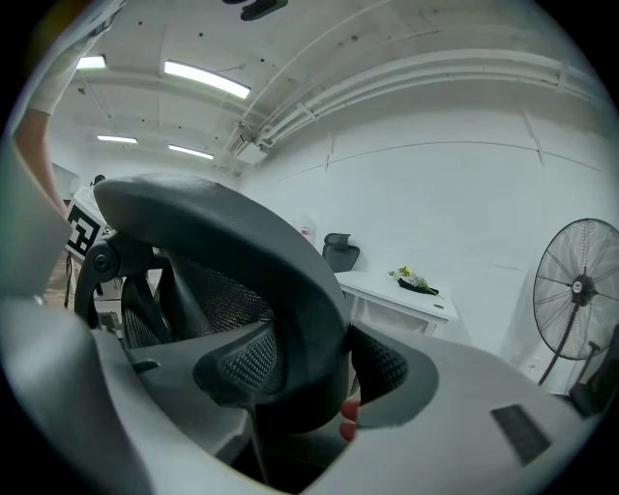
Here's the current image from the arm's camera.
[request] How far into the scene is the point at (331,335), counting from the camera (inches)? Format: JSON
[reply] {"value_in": 4.6}
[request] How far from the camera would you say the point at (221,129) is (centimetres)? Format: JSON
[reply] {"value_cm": 417.6}
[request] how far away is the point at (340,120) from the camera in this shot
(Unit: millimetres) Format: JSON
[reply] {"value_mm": 2718}
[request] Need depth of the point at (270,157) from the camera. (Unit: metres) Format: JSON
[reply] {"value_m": 4.932}
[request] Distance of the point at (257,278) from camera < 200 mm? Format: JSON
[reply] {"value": true}
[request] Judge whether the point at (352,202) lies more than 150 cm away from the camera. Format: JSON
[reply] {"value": true}
